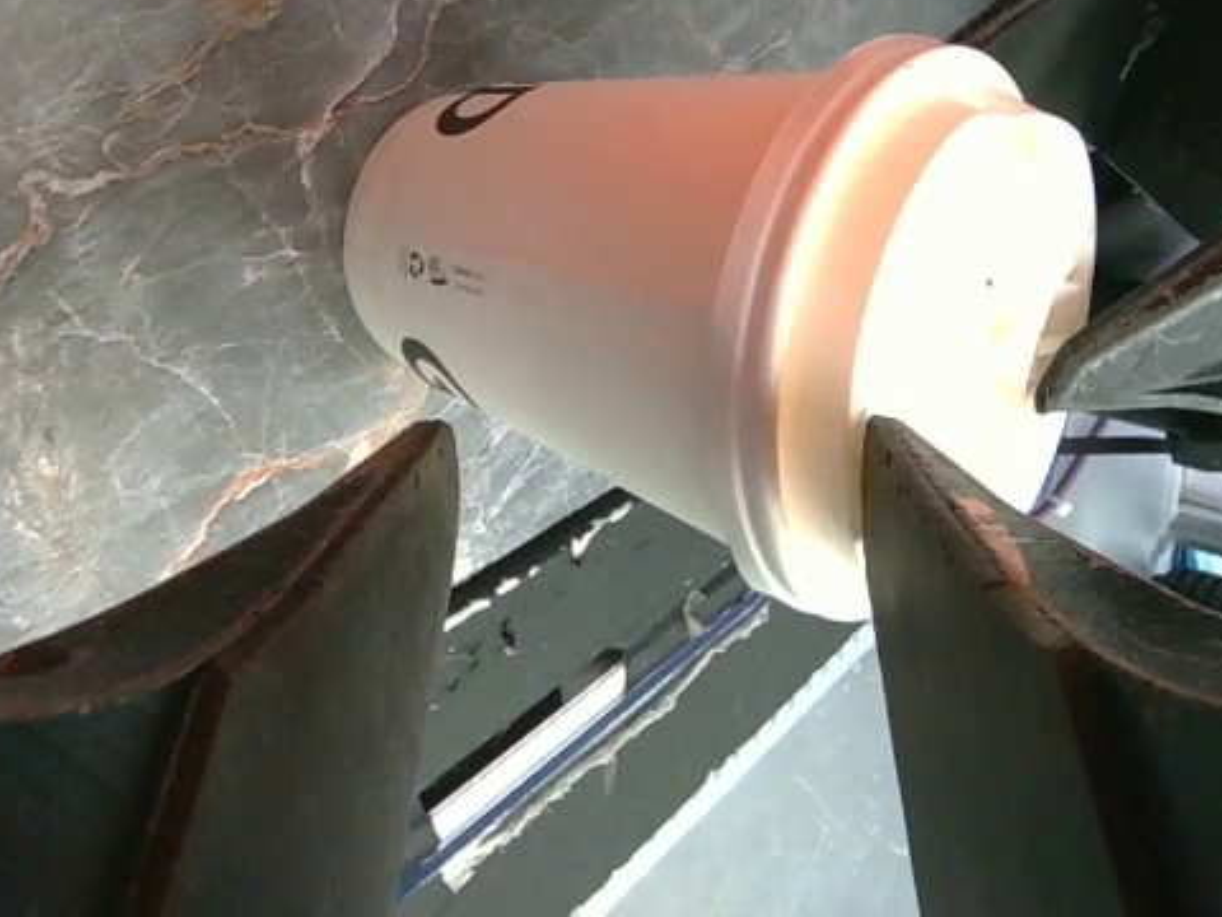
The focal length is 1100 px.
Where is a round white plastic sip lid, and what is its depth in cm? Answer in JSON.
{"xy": [907, 273], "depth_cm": 14.3}
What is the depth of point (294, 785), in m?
0.084
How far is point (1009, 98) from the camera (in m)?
0.161
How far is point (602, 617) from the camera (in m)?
0.302
